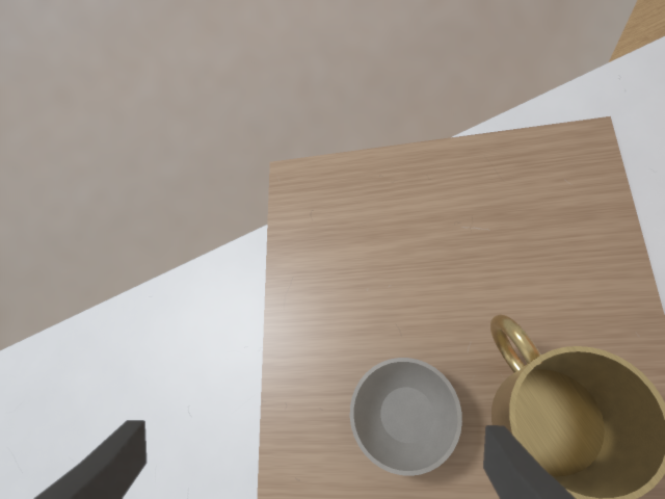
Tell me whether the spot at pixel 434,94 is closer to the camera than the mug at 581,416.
no
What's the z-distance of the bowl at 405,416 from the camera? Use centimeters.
36.0 centimeters
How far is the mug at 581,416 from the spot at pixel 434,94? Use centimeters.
67.8 centimeters
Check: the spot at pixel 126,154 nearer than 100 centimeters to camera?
yes
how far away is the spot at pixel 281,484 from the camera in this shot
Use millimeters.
366 millimeters
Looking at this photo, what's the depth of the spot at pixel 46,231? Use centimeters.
79.4 centimeters
